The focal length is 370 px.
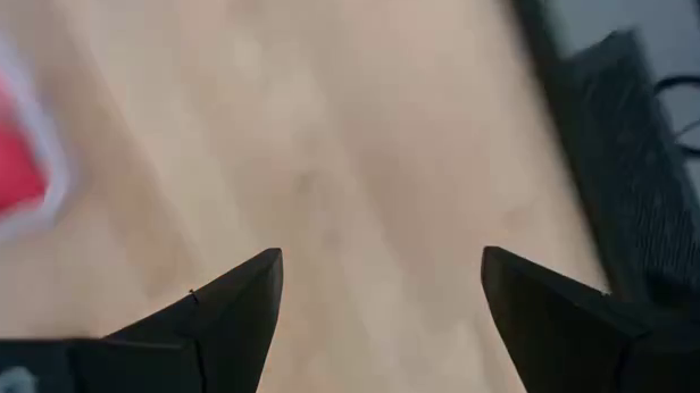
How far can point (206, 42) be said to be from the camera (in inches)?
10.57

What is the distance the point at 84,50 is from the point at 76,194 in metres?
0.105

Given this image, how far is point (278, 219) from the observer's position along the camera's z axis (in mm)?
287

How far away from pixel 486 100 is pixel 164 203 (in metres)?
0.264

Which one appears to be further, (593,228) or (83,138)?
(593,228)

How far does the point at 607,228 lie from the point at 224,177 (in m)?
0.313

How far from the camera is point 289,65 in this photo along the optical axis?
276mm

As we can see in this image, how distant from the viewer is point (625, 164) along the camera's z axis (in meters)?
0.305

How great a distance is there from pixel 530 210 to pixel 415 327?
13.7 cm

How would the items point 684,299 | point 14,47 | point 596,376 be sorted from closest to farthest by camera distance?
point 596,376
point 14,47
point 684,299

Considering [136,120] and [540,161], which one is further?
[540,161]

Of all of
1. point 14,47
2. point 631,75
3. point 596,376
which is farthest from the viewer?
point 631,75

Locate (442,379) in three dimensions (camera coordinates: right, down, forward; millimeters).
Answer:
(79, 158, 314)

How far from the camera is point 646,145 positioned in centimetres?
30.6

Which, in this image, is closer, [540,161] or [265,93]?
[265,93]

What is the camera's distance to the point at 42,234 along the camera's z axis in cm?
26.8

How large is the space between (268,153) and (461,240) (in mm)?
170

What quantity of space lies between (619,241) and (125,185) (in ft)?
1.304

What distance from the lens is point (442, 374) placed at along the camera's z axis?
0.313 metres

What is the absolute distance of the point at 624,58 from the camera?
0.297 metres

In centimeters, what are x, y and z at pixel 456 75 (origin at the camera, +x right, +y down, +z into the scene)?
(8.3, -9.5, 28.9)

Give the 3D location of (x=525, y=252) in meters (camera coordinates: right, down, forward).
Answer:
(0.148, 0.047, 0.310)

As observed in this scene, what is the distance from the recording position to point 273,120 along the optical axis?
0.279m
